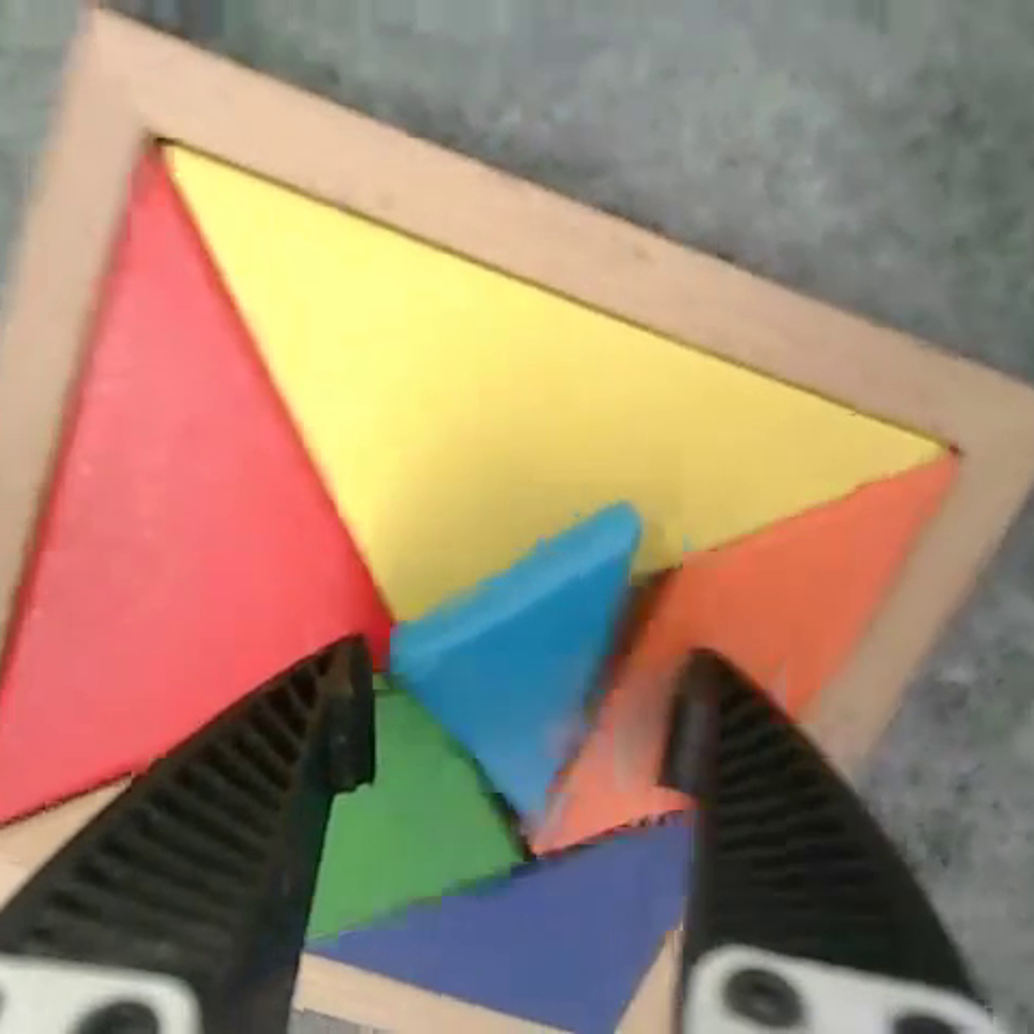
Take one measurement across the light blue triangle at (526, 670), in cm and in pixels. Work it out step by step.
Actual span ≈ 3.3 cm
Opposite edges: (453, 739), (629, 575)
Apparent span = √((629 - 453)² + (739 - 575)²) = 241 px
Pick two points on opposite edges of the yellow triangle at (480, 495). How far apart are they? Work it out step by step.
Actual span ≈ 4.1 cm
Opposite edges: (439, 602), (558, 297)
Apparent span = √((558 - 439)² + (602 - 297)²) = 327 px
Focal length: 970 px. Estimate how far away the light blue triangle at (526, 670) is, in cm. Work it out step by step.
Depth = focal length · actual span / apparent span = 970 · 3.3 / 241 = 13.3 cm
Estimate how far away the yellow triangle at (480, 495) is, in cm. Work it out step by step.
Depth = focal length · actual span / apparent span = 970 · 4.1 / 327 = 12.2 cm
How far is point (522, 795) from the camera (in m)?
0.13
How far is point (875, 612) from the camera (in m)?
0.12
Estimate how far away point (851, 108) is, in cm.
11.1
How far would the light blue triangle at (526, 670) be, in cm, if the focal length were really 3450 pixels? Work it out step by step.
Depth = focal length · actual span / apparent span = 3450 · 3.3 / 241 = 47.2 cm
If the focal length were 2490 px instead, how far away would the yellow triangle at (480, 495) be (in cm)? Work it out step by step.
Depth = focal length · actual span / apparent span = 2490 · 4.1 / 327 = 31.2 cm
